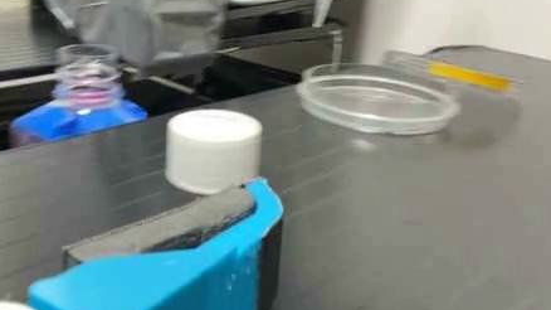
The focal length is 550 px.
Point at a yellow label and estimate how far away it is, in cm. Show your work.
Position in the image: (440, 68)
Endpoints: (430, 67), (509, 86)
Size in pixels = sqrt((509 - 430)^2 + (86 - 67)^2) = 81 px
Real size ≈ 5.8 cm
Distance from the camera = focal length * real size / size in pixels = 550 * 5.8 / 81 = 39.4 cm
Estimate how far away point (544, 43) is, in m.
0.630
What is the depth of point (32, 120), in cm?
33.1
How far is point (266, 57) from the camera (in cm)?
78.2
